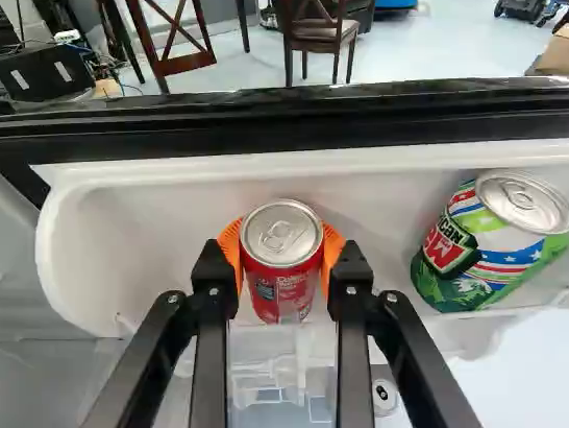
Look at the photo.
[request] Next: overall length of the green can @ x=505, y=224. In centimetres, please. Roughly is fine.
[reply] 12cm.
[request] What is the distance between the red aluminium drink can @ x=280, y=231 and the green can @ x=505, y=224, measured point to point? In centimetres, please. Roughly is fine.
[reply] 13cm.
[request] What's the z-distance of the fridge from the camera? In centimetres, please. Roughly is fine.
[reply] 15cm.
